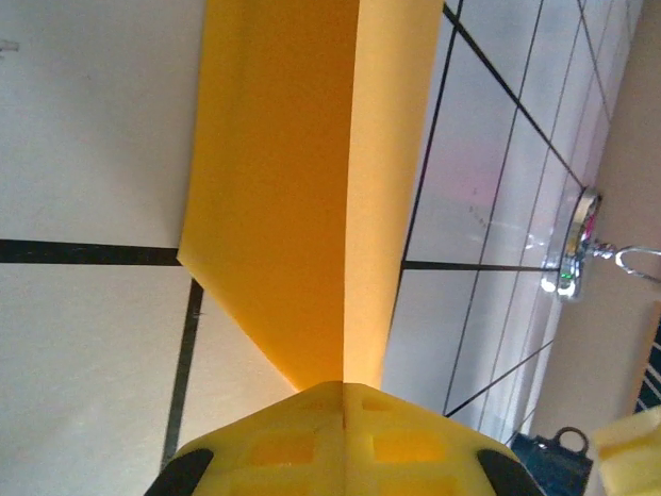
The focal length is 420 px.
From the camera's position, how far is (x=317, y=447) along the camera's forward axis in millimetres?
65

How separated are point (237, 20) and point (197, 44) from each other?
1.1cm

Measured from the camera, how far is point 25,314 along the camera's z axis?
0.072 meters

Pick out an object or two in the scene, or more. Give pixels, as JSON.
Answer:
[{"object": "paper", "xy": [296, 174]}]

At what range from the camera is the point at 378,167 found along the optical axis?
14.6cm

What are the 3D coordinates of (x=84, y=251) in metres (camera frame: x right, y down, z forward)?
(-0.046, 0.001, 0.078)

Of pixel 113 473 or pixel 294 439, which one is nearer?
pixel 294 439

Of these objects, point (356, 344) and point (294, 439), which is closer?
point (294, 439)

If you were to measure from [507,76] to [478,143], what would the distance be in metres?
0.045

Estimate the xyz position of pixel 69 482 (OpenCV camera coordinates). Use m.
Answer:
(-0.053, 0.048, 0.085)

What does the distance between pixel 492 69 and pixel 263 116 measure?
0.157 m

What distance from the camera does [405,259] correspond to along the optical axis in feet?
0.584

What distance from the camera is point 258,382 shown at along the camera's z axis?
0.404 feet

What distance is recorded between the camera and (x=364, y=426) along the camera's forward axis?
0.232 feet

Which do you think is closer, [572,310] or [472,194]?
[472,194]

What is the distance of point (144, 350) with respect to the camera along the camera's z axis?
0.301ft

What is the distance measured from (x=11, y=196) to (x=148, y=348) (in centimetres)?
4.1

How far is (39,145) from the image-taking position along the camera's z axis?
0.069 metres
